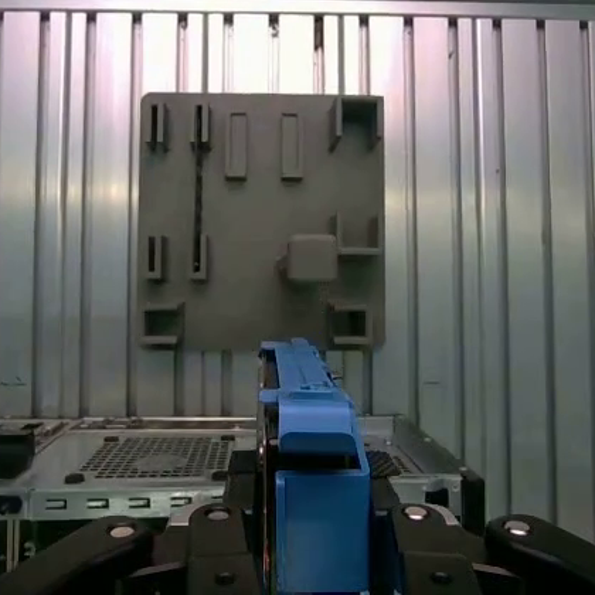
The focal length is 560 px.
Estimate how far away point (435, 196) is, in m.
0.49
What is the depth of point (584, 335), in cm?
48.8
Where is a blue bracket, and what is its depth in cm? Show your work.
Location: (322, 496)
Edges: (277, 470), (366, 462)
Span in the image = √((366 − 277)² + (470 − 462)²) = 89 px
True span ≈ 2.0 cm
Depth = focal length × true span / span in the image = 560 × 2.0 / 89 = 12.6 cm
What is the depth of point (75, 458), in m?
0.35
